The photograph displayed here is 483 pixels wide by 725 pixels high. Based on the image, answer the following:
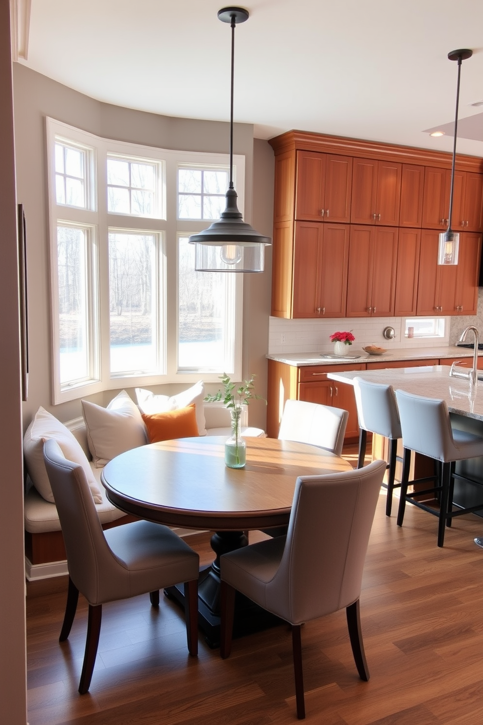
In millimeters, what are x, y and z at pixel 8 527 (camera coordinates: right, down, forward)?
(-718, 508, 1800)

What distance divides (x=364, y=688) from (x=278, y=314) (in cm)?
371

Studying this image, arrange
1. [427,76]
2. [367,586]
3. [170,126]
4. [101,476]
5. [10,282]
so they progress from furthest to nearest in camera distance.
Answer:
[170,126] > [427,76] > [367,586] > [101,476] > [10,282]

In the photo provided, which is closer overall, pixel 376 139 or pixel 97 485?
pixel 97 485

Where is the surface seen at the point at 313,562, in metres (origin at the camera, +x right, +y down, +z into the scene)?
(0.27, 0.74, 2.16)

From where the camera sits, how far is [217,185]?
201 inches

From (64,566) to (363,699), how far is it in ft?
5.72

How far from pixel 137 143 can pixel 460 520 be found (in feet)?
12.4

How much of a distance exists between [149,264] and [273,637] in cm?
320

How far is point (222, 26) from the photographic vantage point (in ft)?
10.1

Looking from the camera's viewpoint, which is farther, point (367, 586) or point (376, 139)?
point (376, 139)

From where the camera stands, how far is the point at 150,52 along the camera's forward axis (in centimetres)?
345

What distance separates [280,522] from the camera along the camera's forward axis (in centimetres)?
236

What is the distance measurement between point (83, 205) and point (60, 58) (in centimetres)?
108

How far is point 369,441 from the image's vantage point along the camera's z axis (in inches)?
237

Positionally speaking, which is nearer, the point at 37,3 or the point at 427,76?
the point at 37,3

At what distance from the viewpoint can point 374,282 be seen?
593 cm

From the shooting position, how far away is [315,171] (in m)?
5.37

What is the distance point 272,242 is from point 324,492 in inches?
155

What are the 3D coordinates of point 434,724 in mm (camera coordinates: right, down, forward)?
(723, 1355, 2188)

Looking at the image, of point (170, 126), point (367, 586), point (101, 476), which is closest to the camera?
point (101, 476)

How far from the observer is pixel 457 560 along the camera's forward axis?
3494 mm

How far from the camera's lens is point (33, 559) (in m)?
3.19
